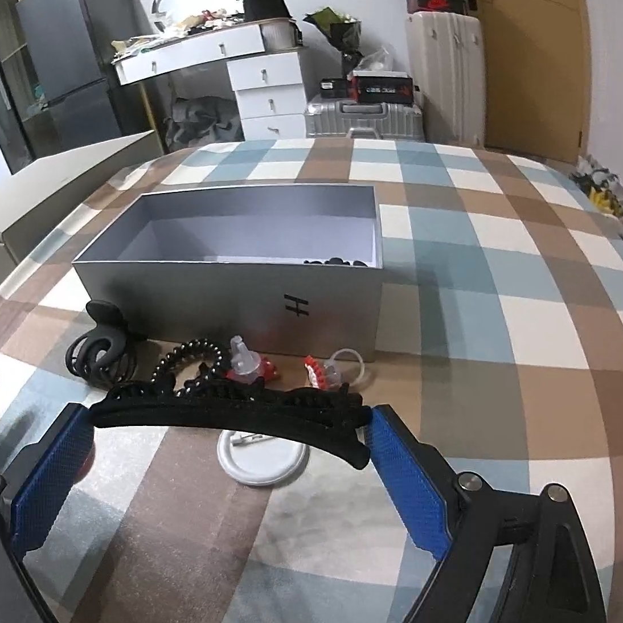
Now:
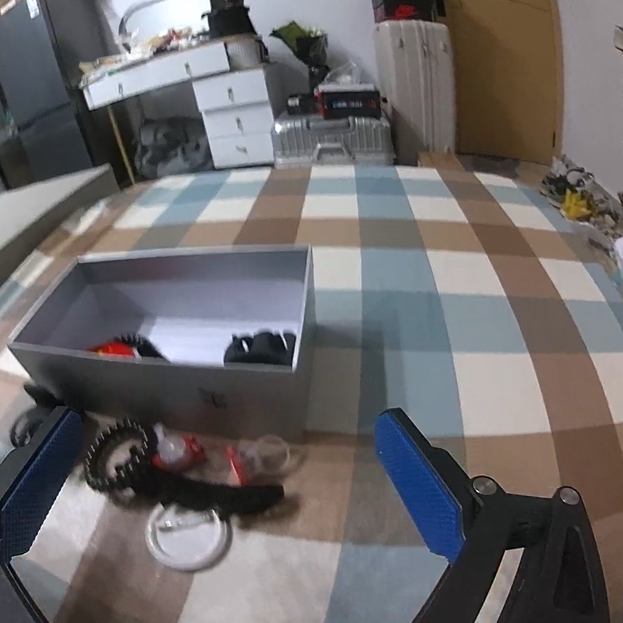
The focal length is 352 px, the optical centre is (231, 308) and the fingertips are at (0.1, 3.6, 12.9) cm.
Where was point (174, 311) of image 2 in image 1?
[237, 247]
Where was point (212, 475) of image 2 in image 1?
[285, 390]
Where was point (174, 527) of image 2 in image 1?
[248, 441]
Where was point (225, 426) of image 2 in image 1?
[300, 342]
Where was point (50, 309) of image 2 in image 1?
[116, 235]
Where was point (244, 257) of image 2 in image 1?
[311, 189]
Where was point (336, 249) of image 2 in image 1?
[386, 206]
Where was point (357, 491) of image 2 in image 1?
[427, 406]
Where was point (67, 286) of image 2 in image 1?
[131, 217]
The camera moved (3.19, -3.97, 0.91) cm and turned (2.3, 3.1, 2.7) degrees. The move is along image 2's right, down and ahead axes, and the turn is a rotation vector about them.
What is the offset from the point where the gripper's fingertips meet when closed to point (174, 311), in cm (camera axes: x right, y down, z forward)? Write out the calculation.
In image 1: (237, 247)
Lens distortion: small
Without the rotation = (237, 247) rotated by (-2.3, -3.1, -2.7) degrees = (215, 262)
Disparity in y = 262 - 311 = -49 px
Pixels from centre = 262 - 308 = -46 px
Depth = (focal length * move down - pixels from centre * move ahead) / disparity = (352 * (-3.97) - (-46) * 0.91) / (-49) = (-1397.44 - (-41.86)) / (-49) = -1355.58 / (-49) = 27.7 cm
Right of the camera = (x - centre x) * depth / focal length = (174 - 231) * 27.7 / 352 = -4.5 cm
Down from the camera = (y - centre y) * depth / focal length = (311 - 308) * 27.7 / 352 = 0.2 cm
From the fingertips = (right, down, depth) - fingertips = (-4.5, 0.2, 27.7) - (0.1, 3.6, 12.9) = (-4.6, -3.4, 14.8) cm
If I closed now, would that point be between the fingertips? no
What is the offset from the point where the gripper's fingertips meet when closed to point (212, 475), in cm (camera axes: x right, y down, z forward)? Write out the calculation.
In image 1: (285, 390)
Lens distortion: too large to triangulate
Estimated depth ≈ 17.5 cm
Right of the camera ≈ -1.0 cm
Down from the camera ≈ 9.0 cm
From the fingertips = (right, down, depth) - fingertips = (-1.0, 9.0, 17.5) - (0.1, 3.6, 12.9) = (-1.1, 5.4, 4.6) cm
If I closed now, would that point be between the fingertips? no
